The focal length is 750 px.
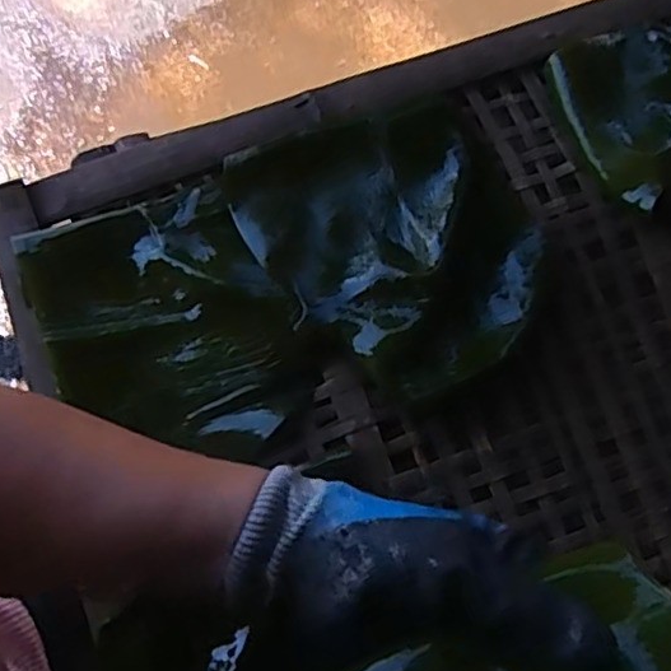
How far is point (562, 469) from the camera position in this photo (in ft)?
1.587

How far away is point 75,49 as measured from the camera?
4.935 feet

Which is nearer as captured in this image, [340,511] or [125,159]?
[340,511]

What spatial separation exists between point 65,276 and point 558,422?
341 mm

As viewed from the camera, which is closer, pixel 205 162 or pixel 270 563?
pixel 270 563

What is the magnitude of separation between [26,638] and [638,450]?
0.584 metres

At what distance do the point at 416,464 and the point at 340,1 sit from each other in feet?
4.419

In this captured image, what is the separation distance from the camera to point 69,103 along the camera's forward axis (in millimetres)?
1496

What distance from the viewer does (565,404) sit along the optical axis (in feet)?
1.610

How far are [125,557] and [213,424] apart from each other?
17.1 centimetres

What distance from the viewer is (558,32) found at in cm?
54.4

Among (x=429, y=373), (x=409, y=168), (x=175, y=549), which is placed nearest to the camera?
(x=175, y=549)

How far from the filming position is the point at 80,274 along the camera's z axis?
50.4 cm

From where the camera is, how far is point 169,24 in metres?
1.535

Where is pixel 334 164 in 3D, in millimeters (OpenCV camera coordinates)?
(-1, -116, 513)

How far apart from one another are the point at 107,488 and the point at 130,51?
138.1 cm

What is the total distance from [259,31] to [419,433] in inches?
49.91

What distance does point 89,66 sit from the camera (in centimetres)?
149.2

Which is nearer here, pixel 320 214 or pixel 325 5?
pixel 320 214

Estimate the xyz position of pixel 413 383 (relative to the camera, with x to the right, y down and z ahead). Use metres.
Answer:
(0.048, 0.030, 0.460)

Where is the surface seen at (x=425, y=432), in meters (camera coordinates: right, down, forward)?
(0.058, 0.062, 0.478)

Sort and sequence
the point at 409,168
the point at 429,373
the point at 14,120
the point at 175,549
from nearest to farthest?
the point at 175,549 → the point at 429,373 → the point at 409,168 → the point at 14,120

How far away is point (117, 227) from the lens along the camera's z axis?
1.657 feet
